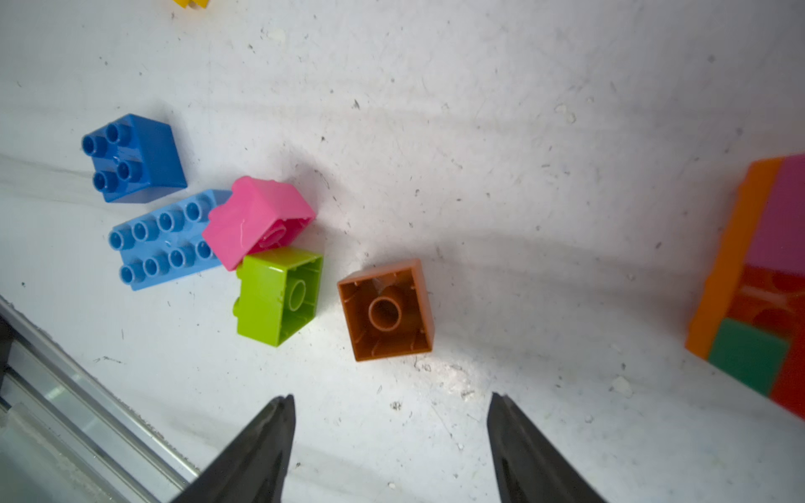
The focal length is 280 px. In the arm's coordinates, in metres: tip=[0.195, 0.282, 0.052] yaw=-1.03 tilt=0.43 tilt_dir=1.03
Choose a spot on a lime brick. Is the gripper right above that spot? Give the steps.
Lime brick: pixel (279, 296)
Going straight down, the gripper lands at: (411, 359)
Gap right in the picture ≈ -0.047 m
Gap up in the picture ≈ 0.033 m
Picture right, in the arm's axes = (cos(yaw), sin(yaw)) = (cos(-1.03), sin(-1.03)) = (0.515, -0.857)
Picture up, in the arm's axes = (-sin(yaw), cos(yaw)) = (0.857, 0.515)
Move = gap right · picture right + gap up · picture up = -0.047 · (0.515, -0.857) + 0.033 · (0.857, 0.515) = (0.004, 0.057) m
Target = tip + move = (0.195, 0.282) + (0.004, 0.057) = (0.199, 0.339) m
Length of the move = √(0.004² + 0.057²) = 0.057 m
Lined up (within 0.02 m)? 0.057 ≥ 0.02, so no
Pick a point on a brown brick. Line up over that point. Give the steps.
Brown brick: pixel (385, 309)
Going straight down, the gripper lands at: (411, 359)
Gap right in the picture ≈ -0.008 m
Gap up in the picture ≈ 0.026 m
Picture right, in the arm's axes = (cos(yaw), sin(yaw)) = (cos(-1.03), sin(-1.03)) = (0.515, -0.857)
Picture up, in the arm's axes = (-sin(yaw), cos(yaw)) = (0.857, 0.515)
Move = gap right · picture right + gap up · picture up = -0.008 · (0.515, -0.857) + 0.026 · (0.857, 0.515) = (0.018, 0.020) m
Target = tip + move = (0.195, 0.282) + (0.018, 0.020) = (0.213, 0.302) m
Length of the move = √(0.018² + 0.020²) = 0.027 m
Lined up to begin with (within 0.02 m)? 0.027 ≥ 0.02, so no
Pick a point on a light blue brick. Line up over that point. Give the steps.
Light blue brick: pixel (163, 242)
Going straight down, the gripper lands at: (411, 359)
Gap right in the picture ≈ -0.114 m
Gap up in the picture ≈ 0.051 m
Picture right, in the arm's axes = (cos(yaw), sin(yaw)) = (cos(-1.03), sin(-1.03)) = (0.515, -0.857)
Picture up, in the arm's axes = (-sin(yaw), cos(yaw)) = (0.857, 0.515)
Move = gap right · picture right + gap up · picture up = -0.114 · (0.515, -0.857) + 0.051 · (0.857, 0.515) = (-0.015, 0.124) m
Target = tip + move = (0.195, 0.282) + (-0.015, 0.124) = (0.180, 0.406) m
Length of the move = √((-0.015)² + 0.124²) = 0.125 m
Lined up to begin with (within 0.02 m)? 0.125 ≥ 0.02, so no
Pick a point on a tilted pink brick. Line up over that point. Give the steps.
Tilted pink brick: pixel (257, 220)
Going straight down, the gripper lands at: (411, 359)
Gap right in the picture ≈ -0.054 m
Gap up in the picture ≈ 0.060 m
Picture right, in the arm's axes = (cos(yaw), sin(yaw)) = (cos(-1.03), sin(-1.03)) = (0.515, -0.857)
Picture up, in the arm's axes = (-sin(yaw), cos(yaw)) = (0.857, 0.515)
Move = gap right · picture right + gap up · picture up = -0.054 · (0.515, -0.857) + 0.060 · (0.857, 0.515) = (0.024, 0.077) m
Target = tip + move = (0.195, 0.282) + (0.024, 0.077) = (0.219, 0.359) m
Length of the move = √(0.024² + 0.077²) = 0.081 m
Lined up to begin with (within 0.02 m)? 0.081 ≥ 0.02, so no
